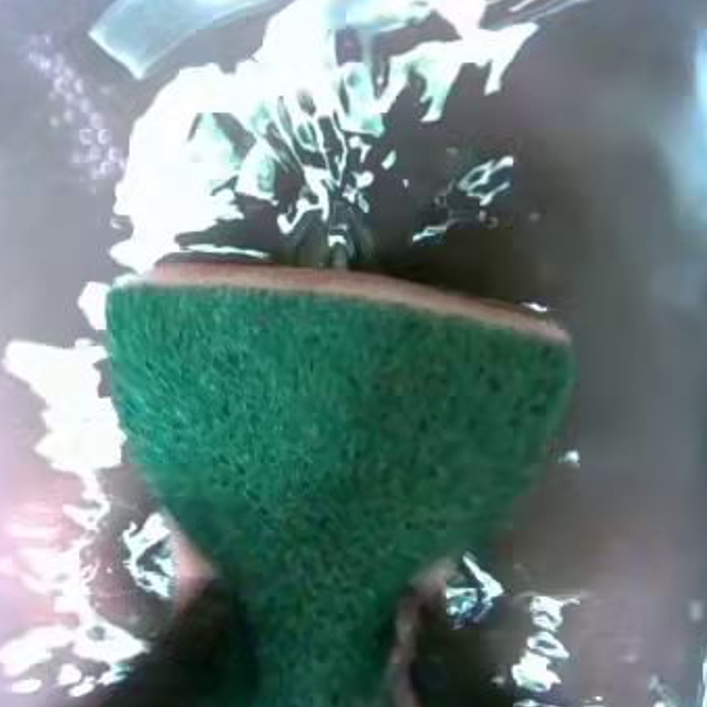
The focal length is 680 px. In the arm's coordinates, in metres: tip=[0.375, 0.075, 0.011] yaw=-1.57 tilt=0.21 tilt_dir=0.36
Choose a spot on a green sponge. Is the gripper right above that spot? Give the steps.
Green sponge: pixel (338, 399)
Spot straight below the gripper: (305, 616)
Error right in the image ≈ 0.004 m
Error up in the image ≈ 0.033 m
Image right, in the arm's axes = (cos(yaw), sin(yaw)) = (cos(-1.57), sin(-1.57)) = (0.001, -1.000)
Image up, in the arm's axes = (-sin(yaw), cos(yaw)) = (1.000, 0.001)
Move = error right * image right + error up * image up = 0.004 * (0.001, -1.000) + 0.033 * (1.000, 0.001) = (0.033, -0.004) m
Target = tip + move = (0.375, 0.075) + (0.033, -0.004) = (0.408, 0.071) m
Distance to move = sqrt(0.033^2 + (-0.004)^2) = 0.033 m
Lined up (within 0.02 m)? 0.033 >= 0.02, so no
